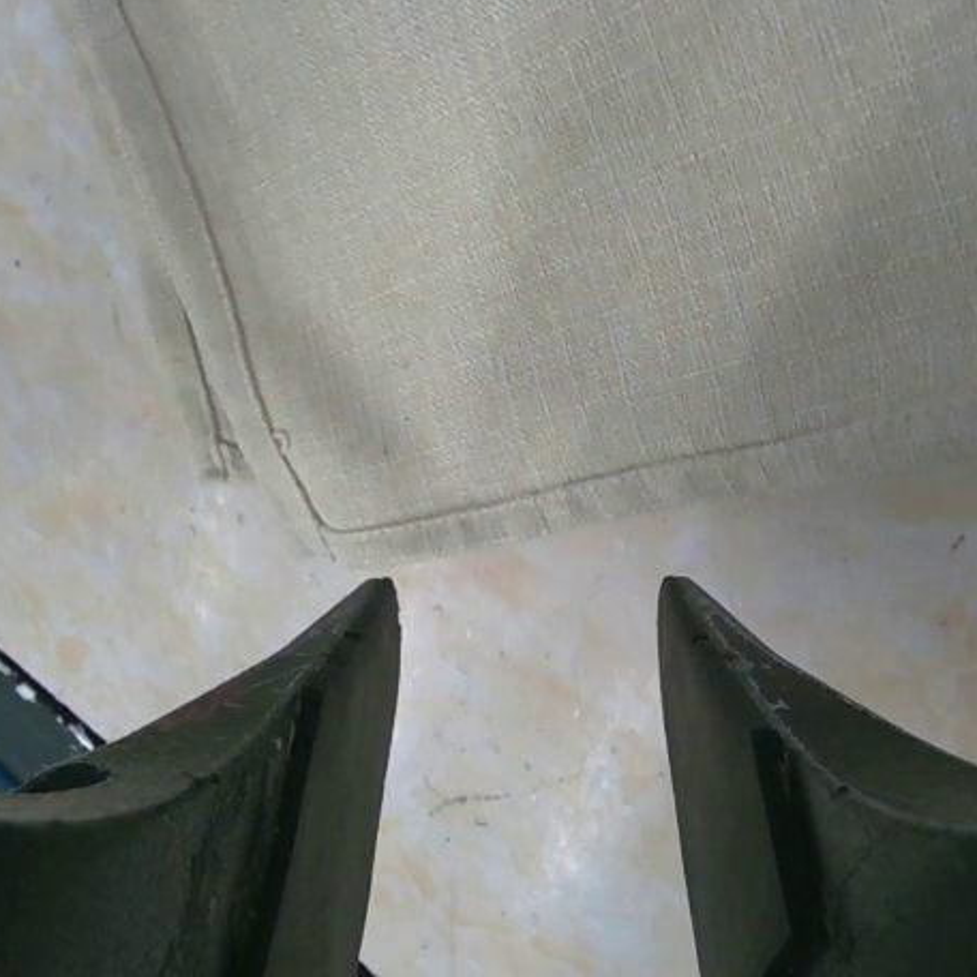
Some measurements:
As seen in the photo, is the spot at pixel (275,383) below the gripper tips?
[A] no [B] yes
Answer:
A
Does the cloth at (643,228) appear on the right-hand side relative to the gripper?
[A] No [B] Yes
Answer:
B
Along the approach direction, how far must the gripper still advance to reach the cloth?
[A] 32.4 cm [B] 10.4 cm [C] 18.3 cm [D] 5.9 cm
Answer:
D
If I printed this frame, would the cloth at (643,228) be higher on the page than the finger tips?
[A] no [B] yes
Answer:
B
